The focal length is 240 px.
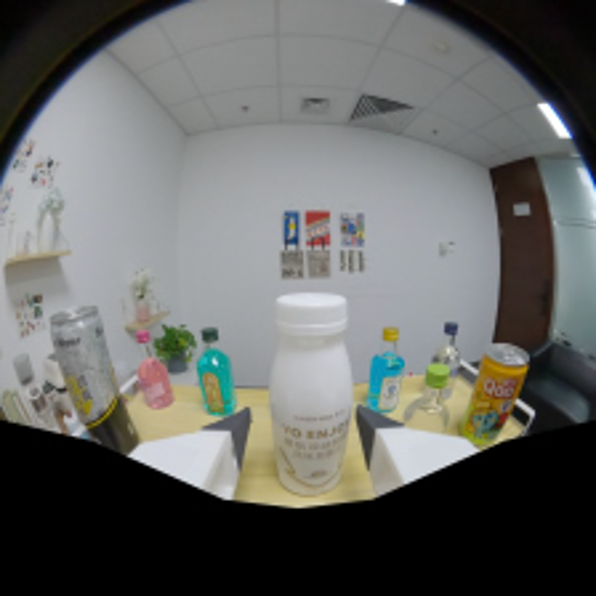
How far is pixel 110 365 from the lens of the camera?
0.14m

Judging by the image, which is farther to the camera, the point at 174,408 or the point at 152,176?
the point at 152,176

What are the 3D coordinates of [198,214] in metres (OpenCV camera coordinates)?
(-0.874, -0.749, 1.808)

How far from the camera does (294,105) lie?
4.605 ft

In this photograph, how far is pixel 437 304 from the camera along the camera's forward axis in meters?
2.03

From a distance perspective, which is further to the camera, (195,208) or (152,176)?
(195,208)

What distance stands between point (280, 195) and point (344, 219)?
57.9 centimetres

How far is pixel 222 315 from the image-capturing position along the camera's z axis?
77.28 inches

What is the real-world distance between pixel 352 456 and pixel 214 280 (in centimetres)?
192.6

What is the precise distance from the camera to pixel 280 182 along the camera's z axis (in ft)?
5.92

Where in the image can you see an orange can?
(493, 392)

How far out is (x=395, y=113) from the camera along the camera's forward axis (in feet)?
4.48

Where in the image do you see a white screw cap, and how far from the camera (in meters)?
[312, 315], 0.111 meters

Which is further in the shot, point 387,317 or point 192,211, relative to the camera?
point 387,317

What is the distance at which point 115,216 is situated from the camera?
946 millimetres

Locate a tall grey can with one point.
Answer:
(86, 363)

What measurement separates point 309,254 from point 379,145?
1.31 meters

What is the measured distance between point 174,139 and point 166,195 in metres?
0.56

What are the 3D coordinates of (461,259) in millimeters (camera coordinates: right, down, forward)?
(1718, -424, 1975)

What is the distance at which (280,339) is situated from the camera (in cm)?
12.4
